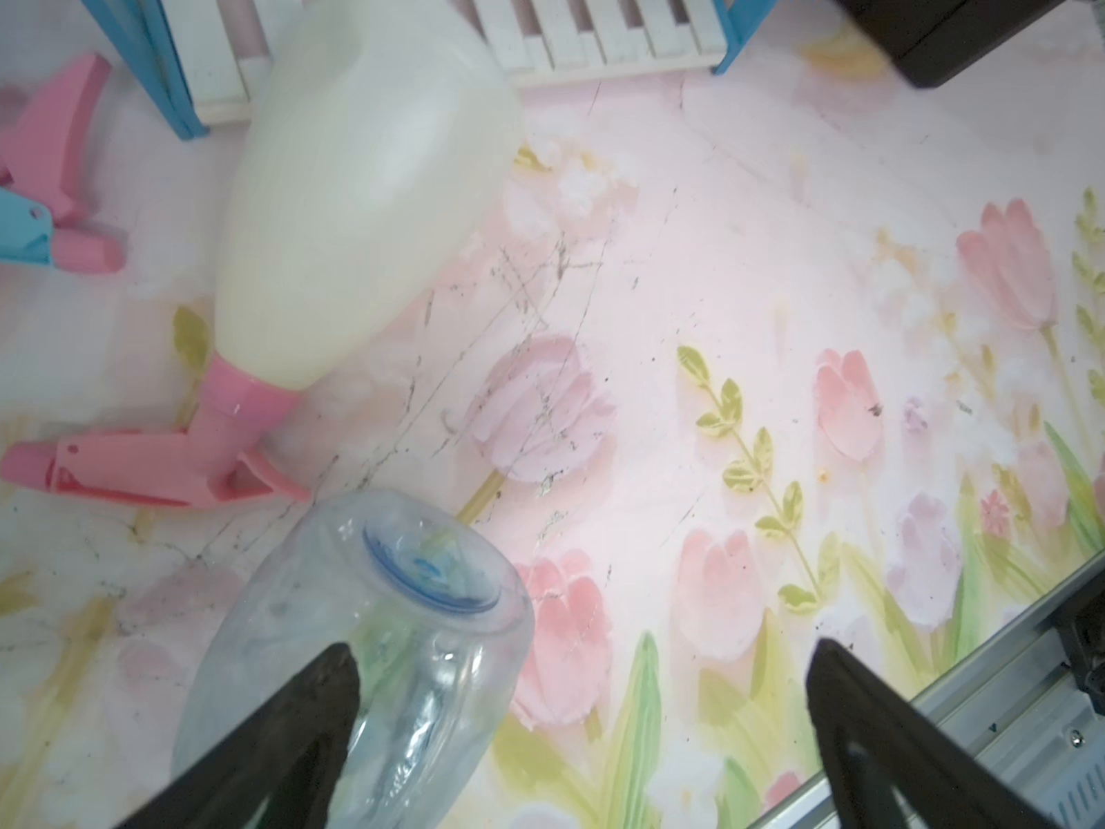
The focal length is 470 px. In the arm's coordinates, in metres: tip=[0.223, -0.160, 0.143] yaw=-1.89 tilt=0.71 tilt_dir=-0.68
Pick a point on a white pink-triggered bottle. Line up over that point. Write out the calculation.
White pink-triggered bottle: pixel (386, 130)
Going straight down, the gripper lands at: (506, 577)
Error right in the image ~ -0.051 m
Error up in the image ~ 0.139 m
Image right, in the arm's axes = (cos(yaw), sin(yaw)) = (cos(-1.89), sin(-1.89)) = (-0.314, -0.949)
Image up, in the arm's axes = (-sin(yaw), cos(yaw)) = (0.949, -0.314)
Move = error right * image right + error up * image up = -0.051 * (-0.314, -0.949) + 0.139 * (0.949, -0.314) = (0.148, 0.005) m
Goal = tip + move = (0.223, -0.160) + (0.148, 0.005) = (0.371, -0.155) m
Distance to move = sqrt(0.148**2 + 0.005**2) = 0.148 m
Lined up before the move (within 0.02 m)? 0.148 >= 0.02, so no
